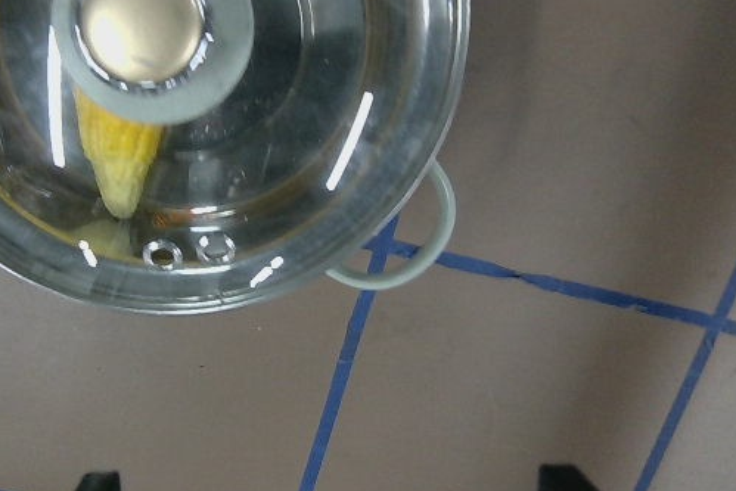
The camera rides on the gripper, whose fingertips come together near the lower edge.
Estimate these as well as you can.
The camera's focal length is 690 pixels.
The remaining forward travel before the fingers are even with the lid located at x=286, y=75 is twenty-three centimetres.
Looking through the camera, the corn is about thirty-one centimetres away.
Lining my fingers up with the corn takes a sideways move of eight centimetres left.
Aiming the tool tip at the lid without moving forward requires one centimetre left and twelve centimetres up.
